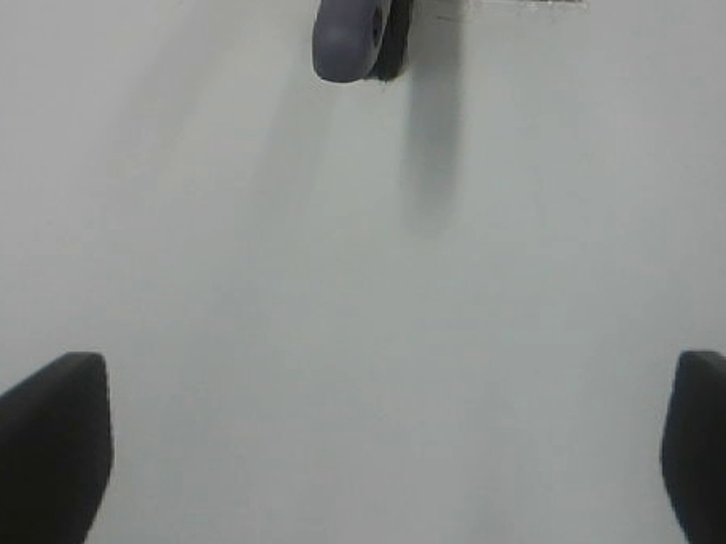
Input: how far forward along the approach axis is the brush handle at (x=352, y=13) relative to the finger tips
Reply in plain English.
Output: Moving straight along its axis, the tool tip reaches the level of the brush handle at (x=352, y=13) after 24.1 cm.
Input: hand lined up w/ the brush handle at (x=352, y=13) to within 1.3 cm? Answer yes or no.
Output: no
